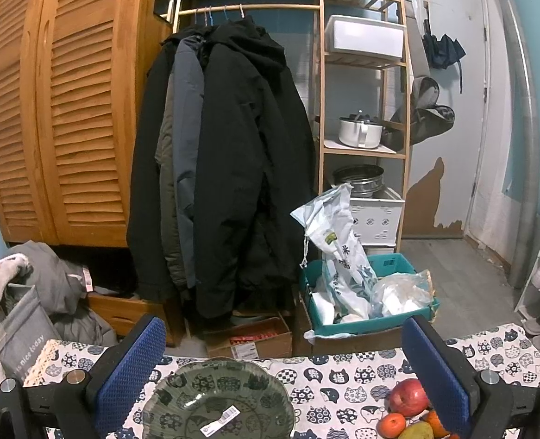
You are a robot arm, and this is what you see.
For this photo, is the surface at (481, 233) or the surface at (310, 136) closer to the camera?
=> the surface at (310, 136)
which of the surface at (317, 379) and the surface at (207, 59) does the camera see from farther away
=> the surface at (207, 59)
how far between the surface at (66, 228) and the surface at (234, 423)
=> 793 millimeters
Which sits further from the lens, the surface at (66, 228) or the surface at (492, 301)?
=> the surface at (492, 301)
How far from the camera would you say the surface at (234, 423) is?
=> 380 millimeters
